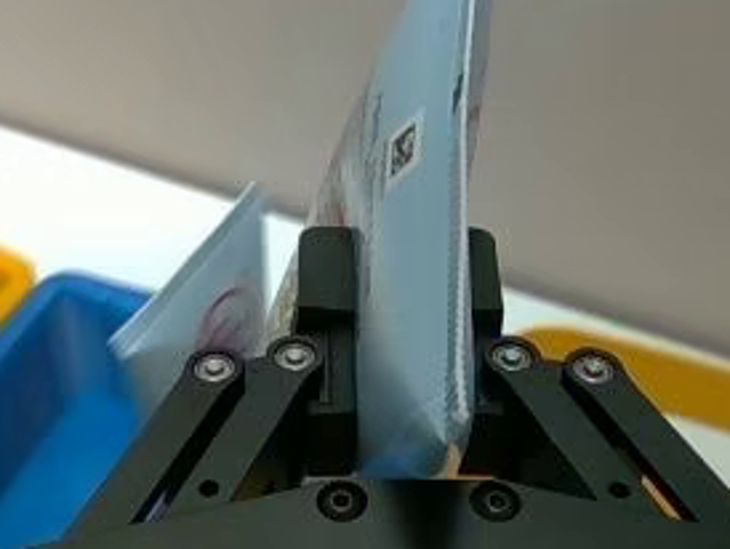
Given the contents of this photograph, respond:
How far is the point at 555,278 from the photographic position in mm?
534

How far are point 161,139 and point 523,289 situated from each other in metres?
0.209

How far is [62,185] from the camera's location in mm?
591

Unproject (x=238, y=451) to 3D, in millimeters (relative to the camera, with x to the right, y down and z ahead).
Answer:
(-18, 25, 147)

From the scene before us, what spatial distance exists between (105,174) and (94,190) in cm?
1.2

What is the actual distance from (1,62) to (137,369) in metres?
0.358

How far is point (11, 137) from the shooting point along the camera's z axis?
1.999 ft

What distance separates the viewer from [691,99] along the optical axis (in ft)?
1.461

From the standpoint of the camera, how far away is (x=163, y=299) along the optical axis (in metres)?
0.278

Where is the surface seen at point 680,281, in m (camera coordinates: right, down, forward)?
(0.151, 0.003, 0.508)

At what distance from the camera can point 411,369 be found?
15.0 cm

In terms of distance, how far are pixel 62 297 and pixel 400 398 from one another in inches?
13.06

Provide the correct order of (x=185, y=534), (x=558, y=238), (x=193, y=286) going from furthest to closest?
(x=558, y=238) → (x=193, y=286) → (x=185, y=534)

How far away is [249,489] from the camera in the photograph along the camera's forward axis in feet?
0.484

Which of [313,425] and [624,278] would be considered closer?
[313,425]

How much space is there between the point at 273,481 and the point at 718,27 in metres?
0.335

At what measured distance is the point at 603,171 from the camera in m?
0.484

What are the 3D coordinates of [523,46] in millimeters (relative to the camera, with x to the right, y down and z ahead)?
(69, -100, 456)

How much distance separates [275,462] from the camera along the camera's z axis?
153 millimetres

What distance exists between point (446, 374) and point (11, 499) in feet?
1.181

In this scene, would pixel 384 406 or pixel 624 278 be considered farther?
pixel 624 278

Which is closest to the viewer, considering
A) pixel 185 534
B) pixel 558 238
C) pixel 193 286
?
pixel 185 534
